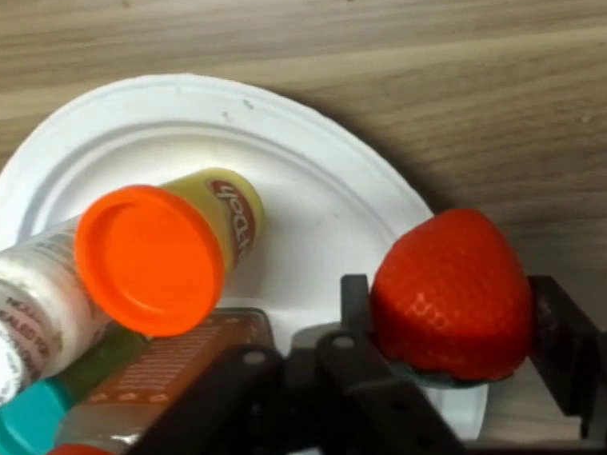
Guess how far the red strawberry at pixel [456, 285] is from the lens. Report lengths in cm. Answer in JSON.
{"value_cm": 14.4}
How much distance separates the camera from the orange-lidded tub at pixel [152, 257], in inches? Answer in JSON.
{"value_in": 7.7}
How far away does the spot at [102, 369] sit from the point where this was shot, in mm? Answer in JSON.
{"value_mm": 239}
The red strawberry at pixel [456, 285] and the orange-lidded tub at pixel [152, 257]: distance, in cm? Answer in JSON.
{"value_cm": 10.1}
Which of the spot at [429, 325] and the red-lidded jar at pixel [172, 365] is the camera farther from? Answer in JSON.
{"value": "red-lidded jar at pixel [172, 365]"}
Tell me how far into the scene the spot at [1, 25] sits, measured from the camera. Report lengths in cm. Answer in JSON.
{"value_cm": 24.8}
